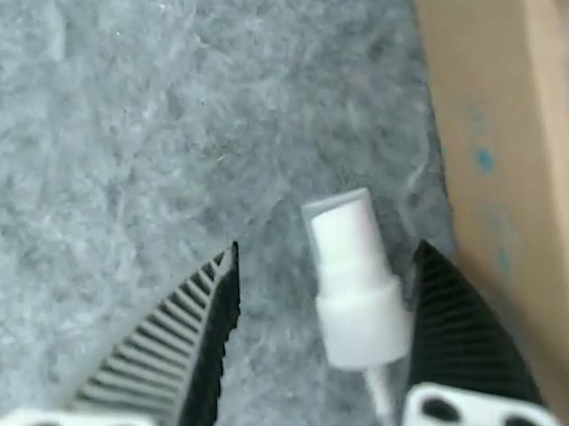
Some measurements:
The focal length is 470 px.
Q1. What's the range from the camera to the point at (19, 258)?
(A) 21.6 centimeters
(B) 12.8 centimeters
A1. B

Q2. Quick one: depth of the point at (449, 171)?
(A) 19.2 centimeters
(B) 8.2 centimeters
(C) 29.4 centimeters
(D) 12.5 centimeters
A2. D

Q3. If I'm looking through this camera, how far away is the point at (92, 327)?
(A) 21.8 centimeters
(B) 13.0 centimeters
(C) 36.5 centimeters
(D) 7.7 centimeters
A3. B

Q4. Camera distance of the point at (66, 87)?
(A) 12.6 centimeters
(B) 20.9 centimeters
A4. A

Q5. how far away is the point at (34, 175) from the camera in this shot
(A) 25.1 centimeters
(B) 12.7 centimeters
A5. B

Q6. Please tell me the depth of the point at (196, 40) as seen from the camera.
(A) 12.4 centimeters
(B) 5.7 centimeters
(C) 58.5 centimeters
(D) 26.9 centimeters
A6. A

